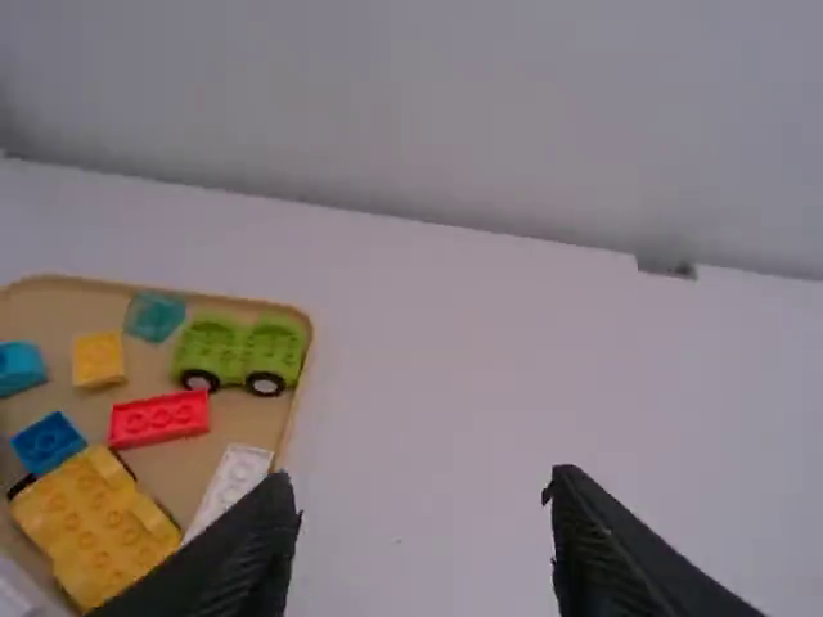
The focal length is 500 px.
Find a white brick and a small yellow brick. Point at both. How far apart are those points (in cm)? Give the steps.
White brick: pixel (232, 486), depth: about 32.4 cm
Small yellow brick: pixel (98, 360), depth: about 36.6 cm
Difference in the image plane: about 13.9 cm
Depth difference = 36.6 - 32.4 = 4.2 cm
Total distance = sqrt(difference in the image plane^2 + depth difference^2) = sqrt(13.9^2 + 4.2^2) = 14.5 cm
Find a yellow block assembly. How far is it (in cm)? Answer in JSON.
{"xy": [93, 523], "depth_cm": 29.0}
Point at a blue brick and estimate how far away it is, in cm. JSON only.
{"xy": [48, 442], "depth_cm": 32.0}
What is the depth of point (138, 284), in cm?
43.6
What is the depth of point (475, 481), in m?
0.36
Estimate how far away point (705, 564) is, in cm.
33.8
